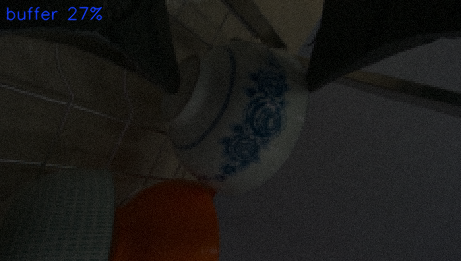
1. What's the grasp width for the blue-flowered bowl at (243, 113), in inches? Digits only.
3.1
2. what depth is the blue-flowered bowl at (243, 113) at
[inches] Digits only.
5.0
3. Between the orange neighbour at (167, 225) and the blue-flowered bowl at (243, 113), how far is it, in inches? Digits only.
3.6
